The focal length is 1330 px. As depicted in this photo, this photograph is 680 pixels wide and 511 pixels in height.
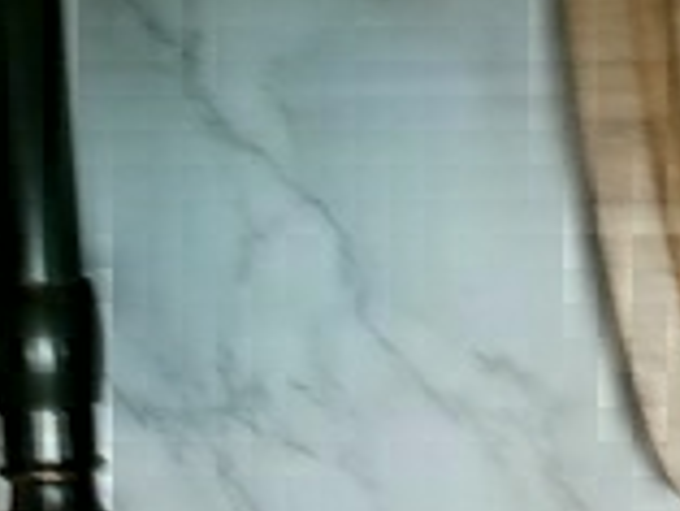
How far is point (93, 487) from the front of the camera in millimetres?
292

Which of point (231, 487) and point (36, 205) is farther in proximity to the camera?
point (231, 487)

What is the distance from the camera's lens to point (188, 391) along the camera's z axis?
0.376 metres

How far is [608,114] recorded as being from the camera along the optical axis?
350 mm

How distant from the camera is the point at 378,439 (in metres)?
0.372

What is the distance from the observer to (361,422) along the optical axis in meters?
0.372

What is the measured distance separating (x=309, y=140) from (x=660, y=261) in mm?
95

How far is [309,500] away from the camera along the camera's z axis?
374 millimetres

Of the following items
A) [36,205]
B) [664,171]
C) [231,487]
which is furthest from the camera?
[231,487]

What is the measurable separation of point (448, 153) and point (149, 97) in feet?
0.278

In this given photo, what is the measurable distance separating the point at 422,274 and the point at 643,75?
0.252 ft

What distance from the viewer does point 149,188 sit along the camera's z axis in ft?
1.231

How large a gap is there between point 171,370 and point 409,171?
0.284ft

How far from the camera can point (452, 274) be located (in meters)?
0.369

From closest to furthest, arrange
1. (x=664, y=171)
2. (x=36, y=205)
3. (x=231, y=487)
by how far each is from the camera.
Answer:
(x=36, y=205), (x=664, y=171), (x=231, y=487)

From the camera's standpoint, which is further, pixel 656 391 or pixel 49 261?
pixel 656 391

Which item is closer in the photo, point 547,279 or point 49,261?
point 49,261

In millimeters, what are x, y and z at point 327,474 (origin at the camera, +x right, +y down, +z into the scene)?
(-4, 59, 374)

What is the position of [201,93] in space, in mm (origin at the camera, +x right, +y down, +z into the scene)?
(-39, -46, 373)

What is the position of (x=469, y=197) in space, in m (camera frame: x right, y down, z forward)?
(0.035, -0.016, 0.368)

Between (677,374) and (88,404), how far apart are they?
0.150 m

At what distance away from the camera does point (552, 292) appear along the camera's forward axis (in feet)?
1.205

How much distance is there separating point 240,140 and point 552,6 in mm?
91
